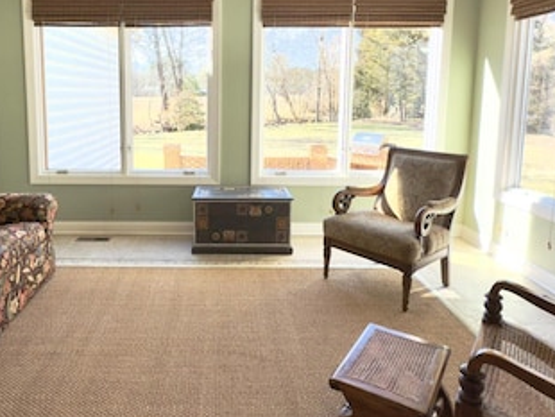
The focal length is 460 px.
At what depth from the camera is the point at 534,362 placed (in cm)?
195

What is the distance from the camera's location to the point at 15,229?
9.15ft

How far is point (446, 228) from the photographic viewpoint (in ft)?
11.3

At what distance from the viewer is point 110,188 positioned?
4.22m

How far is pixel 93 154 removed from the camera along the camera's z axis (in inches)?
163

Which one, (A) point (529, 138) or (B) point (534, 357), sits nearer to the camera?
(B) point (534, 357)

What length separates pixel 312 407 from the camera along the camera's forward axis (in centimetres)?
217

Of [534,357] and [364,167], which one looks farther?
[364,167]

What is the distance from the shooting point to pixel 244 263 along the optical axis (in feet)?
12.3

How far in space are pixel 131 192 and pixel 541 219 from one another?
3.35 m

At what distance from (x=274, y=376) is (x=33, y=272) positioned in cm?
167

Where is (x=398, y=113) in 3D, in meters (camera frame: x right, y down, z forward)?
(1.10, -0.92, 4.40)

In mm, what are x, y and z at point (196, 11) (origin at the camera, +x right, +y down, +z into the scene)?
(-743, -1777, 3853)

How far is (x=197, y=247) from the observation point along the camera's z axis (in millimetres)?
3886

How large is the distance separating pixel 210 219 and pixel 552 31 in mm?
2932

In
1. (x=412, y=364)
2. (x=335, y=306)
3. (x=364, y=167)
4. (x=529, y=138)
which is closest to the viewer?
(x=412, y=364)

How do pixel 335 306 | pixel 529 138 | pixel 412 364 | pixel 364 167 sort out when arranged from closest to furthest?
pixel 412 364 < pixel 335 306 < pixel 529 138 < pixel 364 167

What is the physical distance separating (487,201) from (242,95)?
7.60 feet

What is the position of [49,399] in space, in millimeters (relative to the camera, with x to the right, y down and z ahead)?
(-1038, 847, 2062)

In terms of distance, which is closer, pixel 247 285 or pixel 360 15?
pixel 247 285

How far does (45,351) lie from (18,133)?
8.16 feet

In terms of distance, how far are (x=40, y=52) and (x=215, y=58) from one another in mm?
1637

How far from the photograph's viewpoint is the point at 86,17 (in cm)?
374
